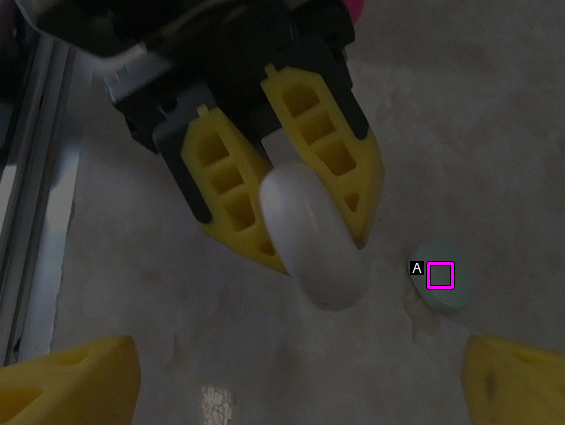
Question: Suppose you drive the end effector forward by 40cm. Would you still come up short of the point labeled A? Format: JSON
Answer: {"answer": false}

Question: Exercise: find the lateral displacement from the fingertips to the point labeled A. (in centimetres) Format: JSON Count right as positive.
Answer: {"right_cm": 11.2}

